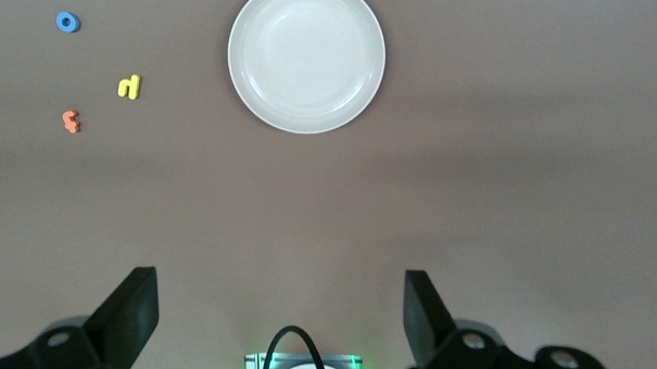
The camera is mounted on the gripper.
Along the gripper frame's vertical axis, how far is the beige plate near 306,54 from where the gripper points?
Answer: up 10.8 cm
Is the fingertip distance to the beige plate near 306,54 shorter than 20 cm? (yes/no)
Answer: no
